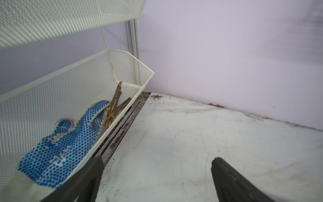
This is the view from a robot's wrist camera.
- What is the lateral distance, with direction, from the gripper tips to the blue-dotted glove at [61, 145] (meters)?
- 0.172 m left, roughly.
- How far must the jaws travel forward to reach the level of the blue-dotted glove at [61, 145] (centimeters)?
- Roughly 8.1 cm ahead of the tips.
